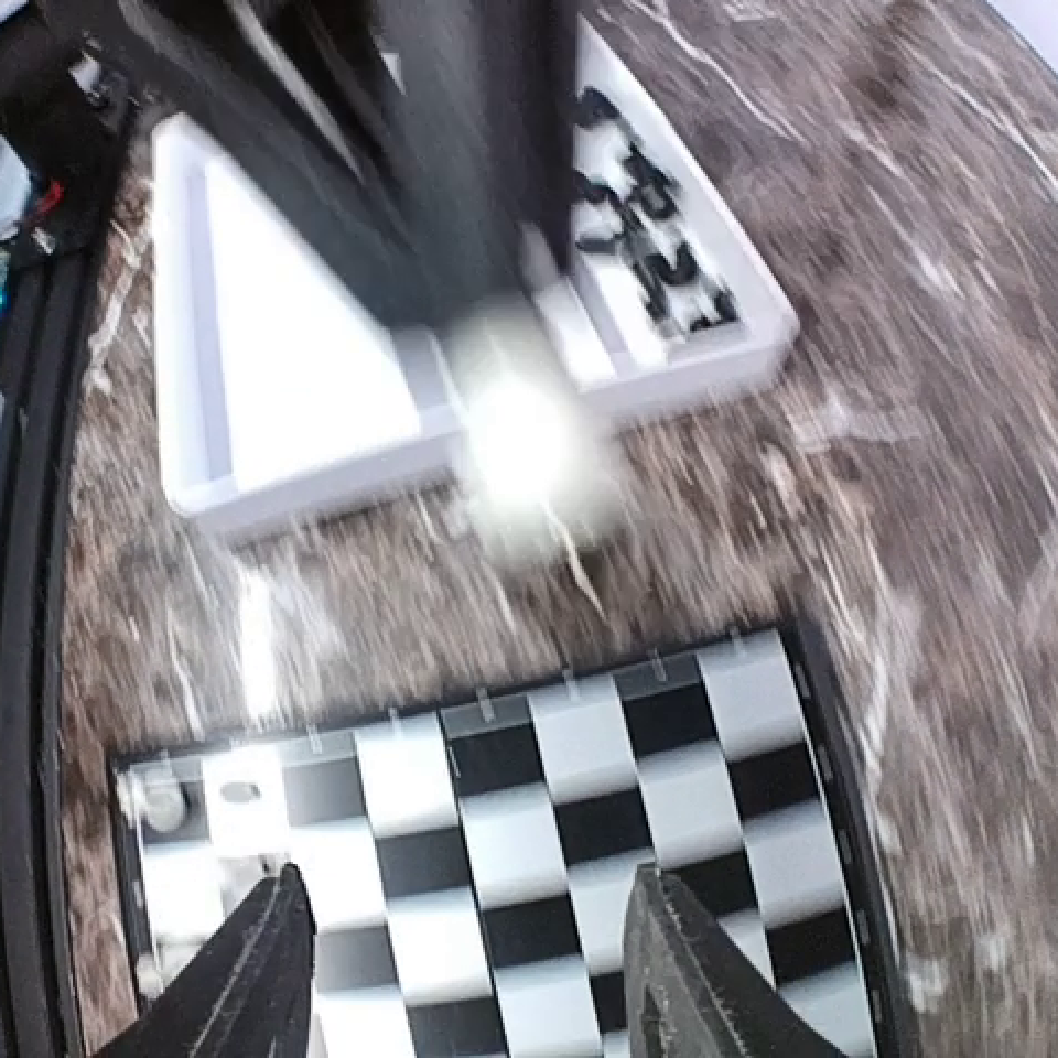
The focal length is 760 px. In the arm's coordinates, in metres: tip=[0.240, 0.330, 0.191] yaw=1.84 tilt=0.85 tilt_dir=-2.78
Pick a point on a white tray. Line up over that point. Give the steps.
White tray: pixel (298, 408)
Spot straight below the gripper: (517, 862)
Error right in the image ≈ -0.097 m
Error up in the image ≈ 0.195 m
Image right, in the arm's axes = (cos(yaw), sin(yaw)) = (cos(1.84), sin(1.84)) = (-0.266, 0.964)
Image up, in the arm's axes = (-sin(yaw), cos(yaw)) = (-0.964, -0.266)
Move = error right × image right + error up × image up = -0.097 × (-0.266, 0.964) + 0.195 × (-0.964, -0.266) = (-0.162, -0.145) m
Target = tip + move = (0.240, 0.330) + (-0.162, -0.145) = (0.078, 0.185) m
Distance to move = √((-0.162)² + (-0.145)²) = 0.217 m
Lined up before the move (within 0.02 m)? 0.217 ≥ 0.02, so no
